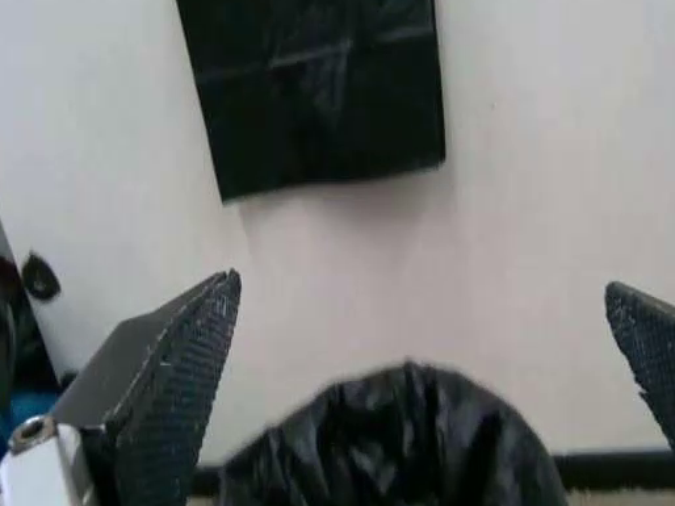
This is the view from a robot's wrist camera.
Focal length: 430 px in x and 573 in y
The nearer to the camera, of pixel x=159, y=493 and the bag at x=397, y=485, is pixel x=159, y=493.
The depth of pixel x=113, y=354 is 8.5 cm.
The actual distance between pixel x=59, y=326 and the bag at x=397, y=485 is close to 65.0 cm.
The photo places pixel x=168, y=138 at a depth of 61.7 cm.
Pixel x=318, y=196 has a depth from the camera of 59.0 cm.
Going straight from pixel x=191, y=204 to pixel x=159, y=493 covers 59.2 cm.
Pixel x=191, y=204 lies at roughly 63.7 cm from the camera.
